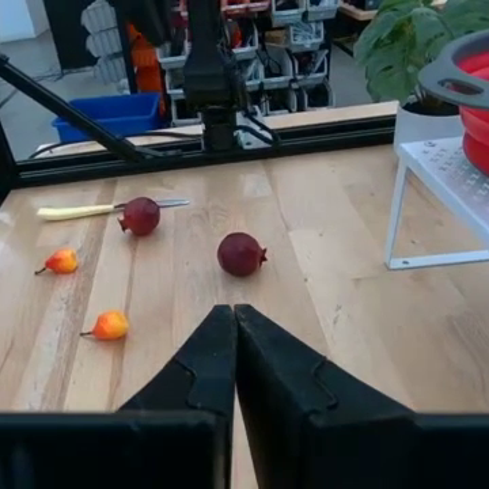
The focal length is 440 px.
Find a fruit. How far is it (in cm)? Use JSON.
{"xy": [241, 251], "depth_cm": 46.3}
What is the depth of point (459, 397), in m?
0.34
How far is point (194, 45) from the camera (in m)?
0.61
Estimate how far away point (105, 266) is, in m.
0.53
